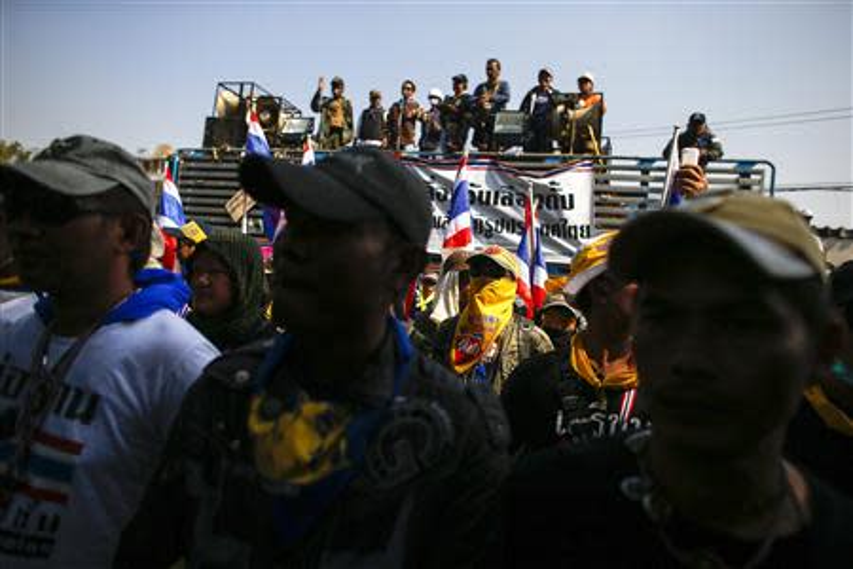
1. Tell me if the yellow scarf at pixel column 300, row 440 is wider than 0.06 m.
yes
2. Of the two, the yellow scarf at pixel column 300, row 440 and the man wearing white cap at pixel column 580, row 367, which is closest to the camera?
The yellow scarf is the nearer one.
